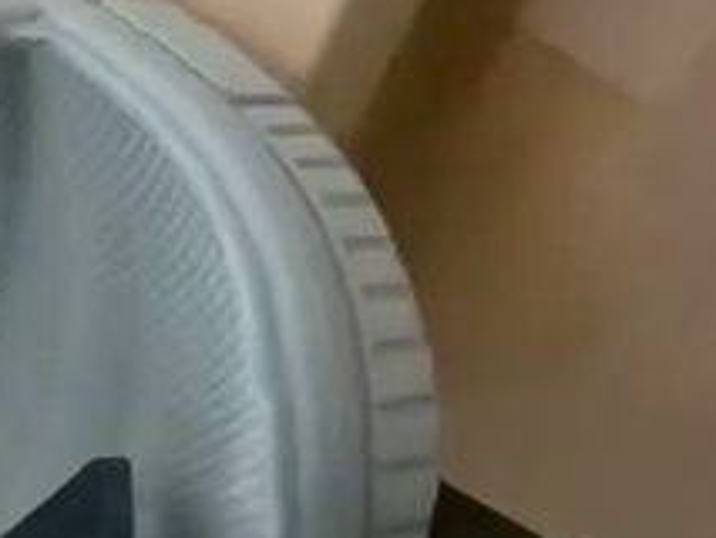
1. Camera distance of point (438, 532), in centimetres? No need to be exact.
Estimated at 9 centimetres.
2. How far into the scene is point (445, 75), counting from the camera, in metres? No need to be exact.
I'd estimate 0.17 metres.
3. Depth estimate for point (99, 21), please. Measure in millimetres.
106 millimetres from the camera.
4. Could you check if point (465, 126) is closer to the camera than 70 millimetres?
no
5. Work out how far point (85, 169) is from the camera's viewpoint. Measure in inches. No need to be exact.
4 inches or so.
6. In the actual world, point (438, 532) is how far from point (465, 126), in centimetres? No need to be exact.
Best guess: 9 centimetres.
